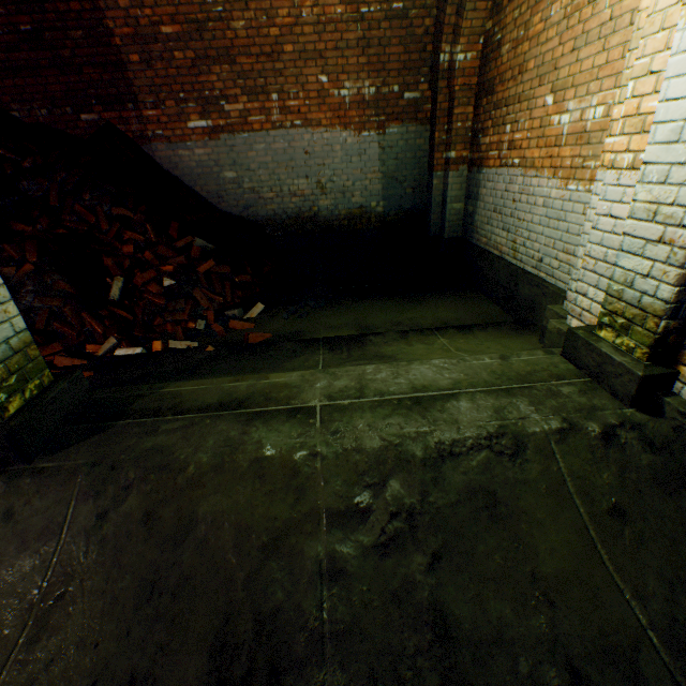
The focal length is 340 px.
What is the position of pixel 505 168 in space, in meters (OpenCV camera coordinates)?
(2.02, -2.17, 4.27)

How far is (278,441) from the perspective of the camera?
1.93 m

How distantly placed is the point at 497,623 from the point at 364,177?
6.08m

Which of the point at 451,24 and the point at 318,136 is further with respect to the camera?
the point at 318,136

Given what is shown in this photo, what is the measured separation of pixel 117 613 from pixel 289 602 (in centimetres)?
74

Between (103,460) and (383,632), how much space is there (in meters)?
1.65

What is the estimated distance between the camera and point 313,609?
1.44m

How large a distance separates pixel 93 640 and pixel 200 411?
113 centimetres

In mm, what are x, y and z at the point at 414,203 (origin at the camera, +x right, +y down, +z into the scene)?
(1289, -2530, 6203)

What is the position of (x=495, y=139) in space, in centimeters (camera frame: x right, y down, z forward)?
(198, -263, 444)

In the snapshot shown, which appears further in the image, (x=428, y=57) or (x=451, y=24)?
(x=428, y=57)

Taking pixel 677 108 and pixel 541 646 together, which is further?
pixel 677 108

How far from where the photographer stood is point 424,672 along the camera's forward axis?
50.1 inches

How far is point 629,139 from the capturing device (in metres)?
2.06

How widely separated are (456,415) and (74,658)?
6.65 feet

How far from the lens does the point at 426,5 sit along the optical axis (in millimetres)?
4746

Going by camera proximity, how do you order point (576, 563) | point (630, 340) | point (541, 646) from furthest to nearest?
point (630, 340), point (576, 563), point (541, 646)

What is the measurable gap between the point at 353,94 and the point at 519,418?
555cm

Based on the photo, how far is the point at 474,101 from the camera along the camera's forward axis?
4.94 meters

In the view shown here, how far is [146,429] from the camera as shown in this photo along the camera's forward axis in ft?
6.88

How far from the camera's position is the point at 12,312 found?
1.97 metres

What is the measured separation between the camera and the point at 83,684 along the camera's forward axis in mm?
1295

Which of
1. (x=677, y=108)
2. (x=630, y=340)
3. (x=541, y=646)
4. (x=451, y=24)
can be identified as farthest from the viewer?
(x=451, y=24)
